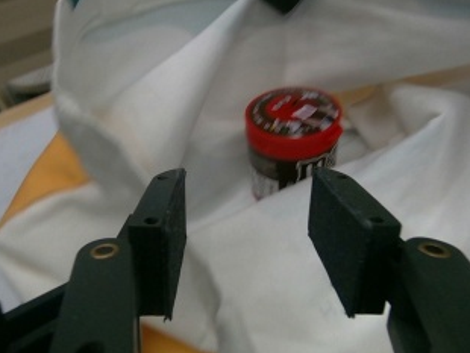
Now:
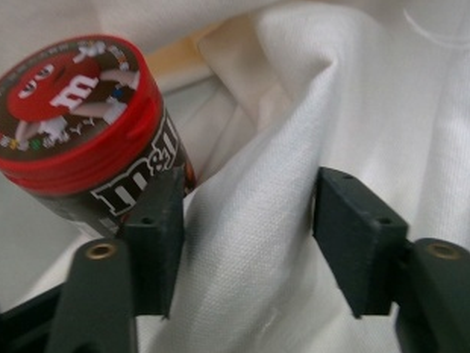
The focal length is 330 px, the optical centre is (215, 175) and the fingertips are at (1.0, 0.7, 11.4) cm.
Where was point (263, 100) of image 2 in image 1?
[388, 141]
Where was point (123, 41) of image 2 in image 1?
[327, 93]
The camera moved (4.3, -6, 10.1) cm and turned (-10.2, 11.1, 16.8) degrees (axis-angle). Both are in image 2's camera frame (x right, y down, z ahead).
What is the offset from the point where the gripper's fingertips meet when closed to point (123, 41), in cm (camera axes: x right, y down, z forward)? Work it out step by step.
Same point in image 1: (327, 93)
Lens distortion: small
Corrected for the turn = (327, 93) rotated by (10.2, -11.1, -16.8) degrees = (228, 11)
Shift in x = 228 - 123 = 105 px
Pixels from centre = 228 - 215 = 13 px
Depth = (focal length * move right - pixels from centre * move ahead) / shift = (330 * 4.3 - 13 * 10.1) / 105 = (1419 - 131.3) / 105 = 1287.7 / 105 = 12.3 cm
Right of the camera = (x - centre x) * depth / focal length = (123 - 215) * 12.3 / 330 = -3.4 cm
Down from the camera = (y - centre y) * depth / focal length = (41 - 175) * 12.3 / 330 = -5.0 cm
From the fingertips = (right, down, depth) - fingertips = (-3.4, -5.0, 12.3) - (1.0, 0.7, 11.4) = (-4.4, -5.7, 0.9) cm
Between the fingers? no
